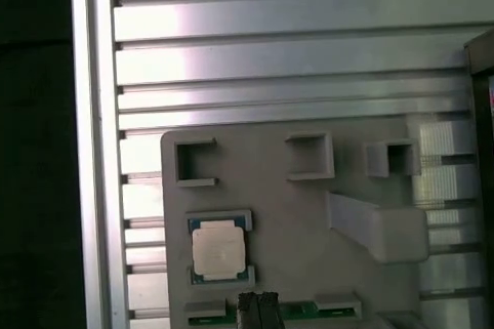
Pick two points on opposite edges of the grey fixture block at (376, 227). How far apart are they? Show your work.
Actual size ≈ 2.7 cm
Opposite edges: (372, 255), (380, 207)
Size in the image = √((380 - 372)² + (255 - 207)²) = 49 px
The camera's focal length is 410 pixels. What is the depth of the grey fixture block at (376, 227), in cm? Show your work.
Distance from the camera = focal length × actual size / size in the image = 410 × 2.7 / 49 = 22.6 cm
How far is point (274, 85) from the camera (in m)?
0.364
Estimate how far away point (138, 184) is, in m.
0.360
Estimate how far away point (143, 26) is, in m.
0.364
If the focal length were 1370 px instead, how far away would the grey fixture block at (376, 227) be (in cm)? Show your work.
Distance from the camera = focal length × actual size / size in the image = 1370 × 2.7 / 49 = 75.5 cm
